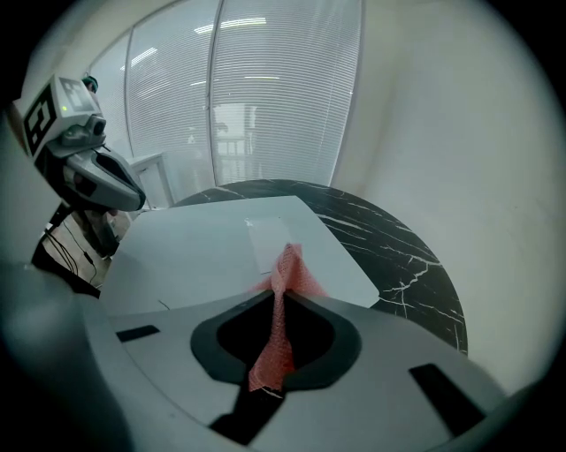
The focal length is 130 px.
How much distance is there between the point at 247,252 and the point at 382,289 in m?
0.234

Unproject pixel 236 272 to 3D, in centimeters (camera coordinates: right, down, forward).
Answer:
(-4.8, 5.1, 13.3)

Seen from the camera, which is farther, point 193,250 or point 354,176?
point 354,176

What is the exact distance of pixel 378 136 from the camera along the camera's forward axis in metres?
0.814

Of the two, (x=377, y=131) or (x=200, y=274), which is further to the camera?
(x=377, y=131)

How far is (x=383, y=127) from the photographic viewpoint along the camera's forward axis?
754 millimetres

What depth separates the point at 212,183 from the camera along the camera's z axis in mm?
1183

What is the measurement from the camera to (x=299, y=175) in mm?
1129

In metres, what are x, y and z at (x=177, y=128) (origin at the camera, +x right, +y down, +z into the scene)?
(-0.928, -0.855, 0.845)

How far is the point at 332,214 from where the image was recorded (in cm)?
36.6

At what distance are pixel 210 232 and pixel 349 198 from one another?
482 millimetres

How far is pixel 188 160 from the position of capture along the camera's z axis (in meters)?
1.035

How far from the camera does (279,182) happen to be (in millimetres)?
513

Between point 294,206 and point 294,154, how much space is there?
949mm

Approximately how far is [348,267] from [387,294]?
0.125m

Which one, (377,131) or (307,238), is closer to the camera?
(307,238)

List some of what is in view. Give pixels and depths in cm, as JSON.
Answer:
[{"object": "cloth", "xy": [281, 309], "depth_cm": 9.6}]

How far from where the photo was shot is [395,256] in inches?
9.93
